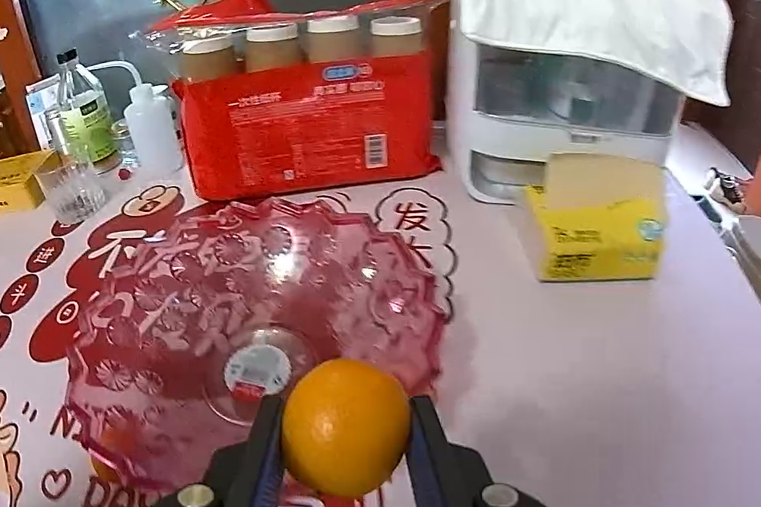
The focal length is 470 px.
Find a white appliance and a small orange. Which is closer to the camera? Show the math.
White appliance: at (578, 46), depth: about 32.9 cm
Small orange: at (345, 427), depth: about 10.3 cm
Comparison: 10.3 < 32.9
Answer: small orange
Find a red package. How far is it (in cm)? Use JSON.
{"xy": [312, 125], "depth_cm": 47.9}
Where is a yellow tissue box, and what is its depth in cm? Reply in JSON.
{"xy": [594, 225], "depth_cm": 38.5}
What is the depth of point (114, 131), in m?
0.59
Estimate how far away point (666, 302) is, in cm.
38.5
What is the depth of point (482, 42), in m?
0.34
